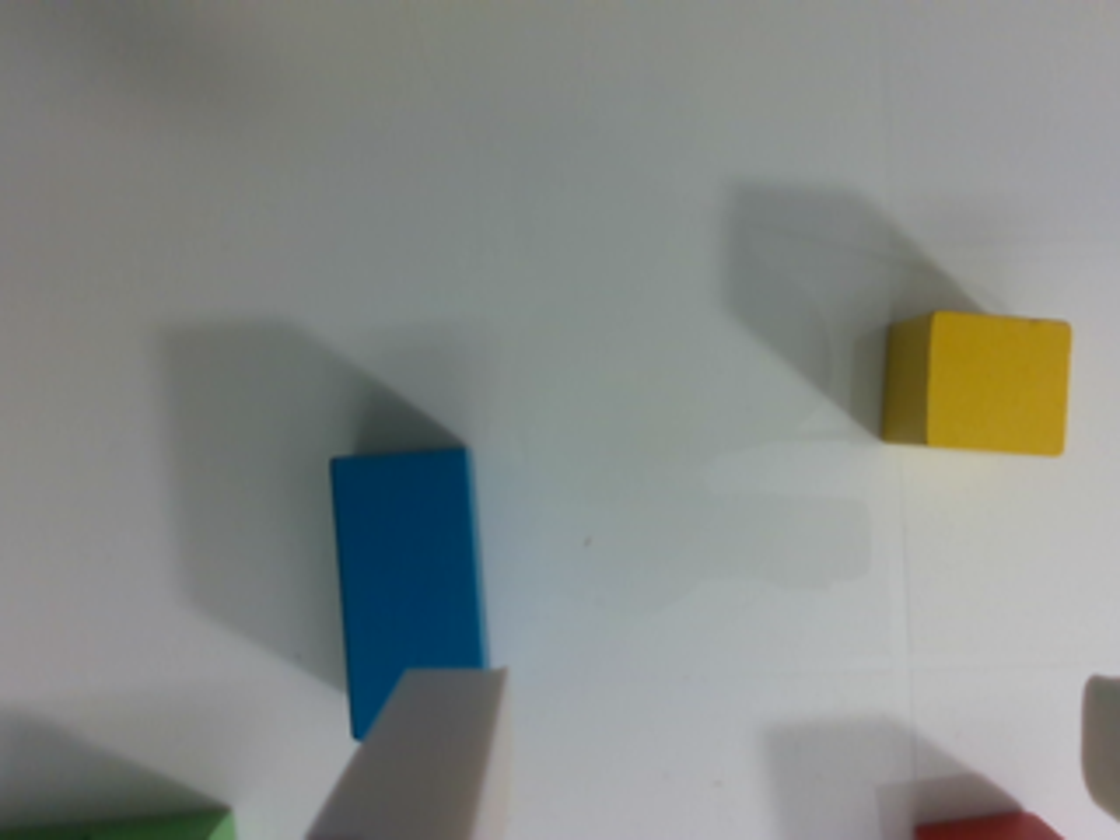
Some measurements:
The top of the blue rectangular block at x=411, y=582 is 1.1 in above the table.
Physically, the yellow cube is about 1.5 in in length.
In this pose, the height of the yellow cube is 1.1 in.
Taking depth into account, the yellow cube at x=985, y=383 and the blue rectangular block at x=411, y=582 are 4.9 in apart.
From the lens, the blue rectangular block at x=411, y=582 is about 8.8 in away.
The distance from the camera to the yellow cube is 8.7 in.
